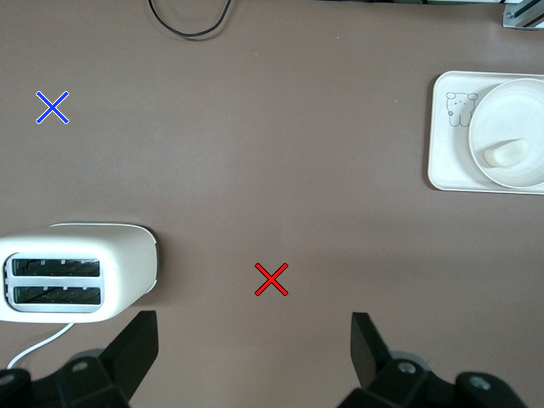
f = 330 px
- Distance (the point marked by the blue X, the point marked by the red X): 53.0 cm
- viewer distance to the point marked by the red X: 63.9 cm
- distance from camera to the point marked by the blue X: 61.8 cm
